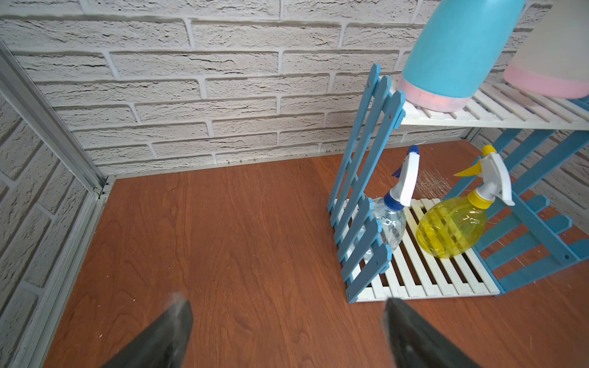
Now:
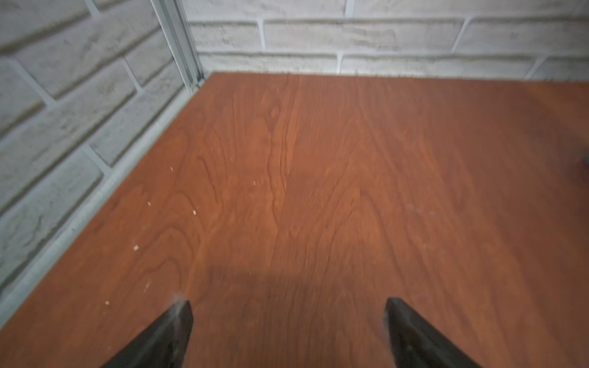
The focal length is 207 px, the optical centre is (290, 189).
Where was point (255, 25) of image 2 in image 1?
[145, 145]
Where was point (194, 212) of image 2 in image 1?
[134, 299]
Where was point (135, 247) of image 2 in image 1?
[100, 335]
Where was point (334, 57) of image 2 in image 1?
[210, 155]
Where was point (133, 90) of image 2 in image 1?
[49, 220]
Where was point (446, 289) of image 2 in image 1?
[265, 290]
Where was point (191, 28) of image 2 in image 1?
[88, 152]
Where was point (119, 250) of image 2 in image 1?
[88, 341]
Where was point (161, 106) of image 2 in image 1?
[72, 219]
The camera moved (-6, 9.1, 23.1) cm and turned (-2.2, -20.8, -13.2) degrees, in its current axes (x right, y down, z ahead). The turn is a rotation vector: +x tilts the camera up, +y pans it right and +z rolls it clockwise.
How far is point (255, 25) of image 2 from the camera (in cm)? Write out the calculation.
In image 1: (145, 145)
Lens distortion: small, but non-square pixels can throw off triangulation
Depth ≈ 36.2 cm
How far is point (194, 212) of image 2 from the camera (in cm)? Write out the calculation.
In image 1: (134, 299)
Lens distortion: small, but non-square pixels can throw off triangulation
Depth ≈ 21.1 cm
